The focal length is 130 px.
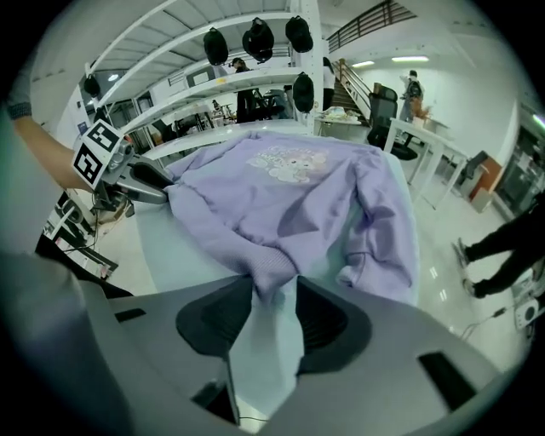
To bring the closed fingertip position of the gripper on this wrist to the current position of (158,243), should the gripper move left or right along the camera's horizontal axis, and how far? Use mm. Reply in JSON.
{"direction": "left", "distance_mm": 171}

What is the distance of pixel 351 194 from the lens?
0.18m

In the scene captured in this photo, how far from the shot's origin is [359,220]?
150mm

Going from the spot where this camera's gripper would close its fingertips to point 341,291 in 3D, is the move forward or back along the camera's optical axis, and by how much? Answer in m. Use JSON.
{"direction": "back", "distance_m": 0.039}

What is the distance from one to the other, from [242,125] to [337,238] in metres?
1.39

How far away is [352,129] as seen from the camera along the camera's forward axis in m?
2.58

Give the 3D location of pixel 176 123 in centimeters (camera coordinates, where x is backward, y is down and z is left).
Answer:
(-154.2, -154.2, 161.8)

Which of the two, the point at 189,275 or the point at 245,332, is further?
the point at 189,275

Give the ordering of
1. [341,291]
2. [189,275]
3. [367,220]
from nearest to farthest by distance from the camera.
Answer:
1. [341,291]
2. [189,275]
3. [367,220]

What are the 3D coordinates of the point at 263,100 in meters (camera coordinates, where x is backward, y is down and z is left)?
(-1.574, -1.761, 0.166)

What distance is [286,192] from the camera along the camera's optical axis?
8.31 inches

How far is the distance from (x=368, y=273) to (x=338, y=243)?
0.152ft

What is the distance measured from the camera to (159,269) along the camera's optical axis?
128 mm

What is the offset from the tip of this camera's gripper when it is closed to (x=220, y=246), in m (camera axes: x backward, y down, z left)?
(-0.020, -0.021, 0.050)

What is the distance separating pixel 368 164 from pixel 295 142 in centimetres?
26.5

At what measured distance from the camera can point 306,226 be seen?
13.9 centimetres

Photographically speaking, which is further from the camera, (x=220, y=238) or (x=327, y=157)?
(x=327, y=157)

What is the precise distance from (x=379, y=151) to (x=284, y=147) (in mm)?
277

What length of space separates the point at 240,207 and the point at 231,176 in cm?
10.3

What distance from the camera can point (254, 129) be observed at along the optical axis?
0.89m

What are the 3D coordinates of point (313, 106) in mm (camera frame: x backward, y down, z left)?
(-717, -762, -274)

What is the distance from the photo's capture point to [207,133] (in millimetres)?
1051

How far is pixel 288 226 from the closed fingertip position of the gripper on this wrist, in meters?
0.07

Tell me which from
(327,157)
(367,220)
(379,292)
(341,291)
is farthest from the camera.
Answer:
(327,157)

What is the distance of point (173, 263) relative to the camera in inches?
5.26

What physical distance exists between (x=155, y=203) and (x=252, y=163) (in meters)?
0.23
